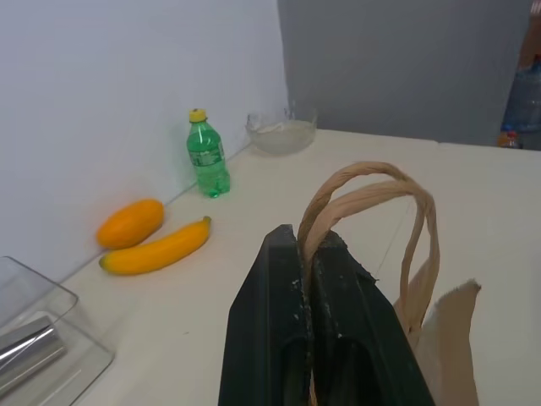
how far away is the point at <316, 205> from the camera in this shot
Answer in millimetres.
Approximately 88 millimetres.
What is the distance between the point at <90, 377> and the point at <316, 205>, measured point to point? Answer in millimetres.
Roughly 379 millimetres.
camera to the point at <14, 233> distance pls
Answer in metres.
Approximately 0.424 metres.
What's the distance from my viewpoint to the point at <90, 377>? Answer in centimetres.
35.0 centimetres, roughly.
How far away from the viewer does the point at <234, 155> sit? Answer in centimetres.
Estimated at 77.8 centimetres.
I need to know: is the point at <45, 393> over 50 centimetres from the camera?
no
